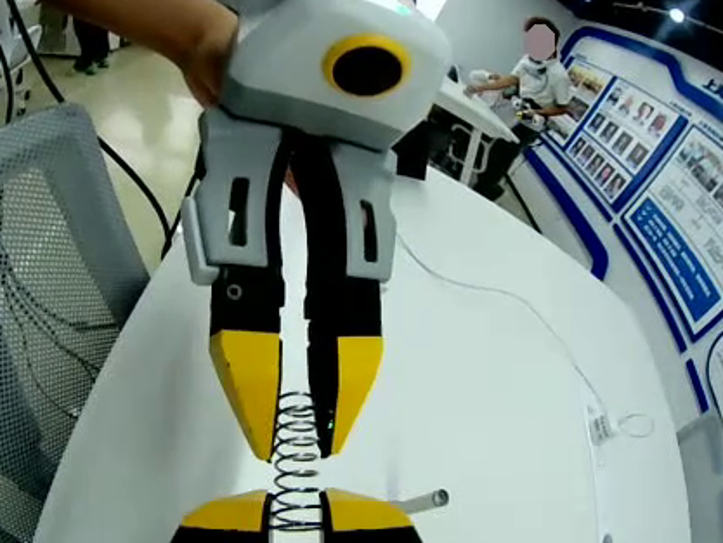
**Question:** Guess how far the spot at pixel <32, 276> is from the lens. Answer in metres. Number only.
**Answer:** 0.171

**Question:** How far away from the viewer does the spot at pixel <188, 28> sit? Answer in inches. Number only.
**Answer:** 6.1

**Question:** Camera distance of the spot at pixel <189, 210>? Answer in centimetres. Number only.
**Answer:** 11.5

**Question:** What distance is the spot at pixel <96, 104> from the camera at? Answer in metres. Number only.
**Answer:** 1.764

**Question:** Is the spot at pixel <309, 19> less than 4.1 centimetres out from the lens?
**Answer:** No.

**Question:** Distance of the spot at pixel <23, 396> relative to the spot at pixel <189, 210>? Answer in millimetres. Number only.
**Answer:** 213

